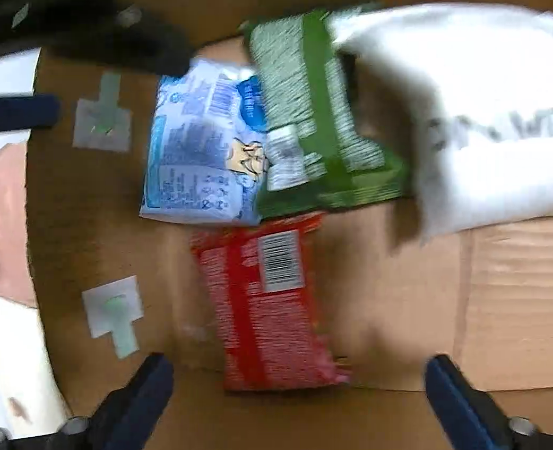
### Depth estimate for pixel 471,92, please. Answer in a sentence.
The distance between the lens and pixel 471,92 is 99 millimeters.

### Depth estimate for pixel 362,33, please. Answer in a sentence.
The distance between the lens and pixel 362,33 is 128 millimeters.

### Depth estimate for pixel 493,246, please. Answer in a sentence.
The distance between the lens and pixel 493,246 is 150 millimeters.

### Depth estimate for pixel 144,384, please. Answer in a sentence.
The distance between the lens and pixel 144,384 is 84 millimeters.

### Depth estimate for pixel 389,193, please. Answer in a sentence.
The distance between the lens and pixel 389,193 is 152 millimeters.

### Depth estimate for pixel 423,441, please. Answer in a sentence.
The distance between the lens and pixel 423,441 is 119 millimeters.

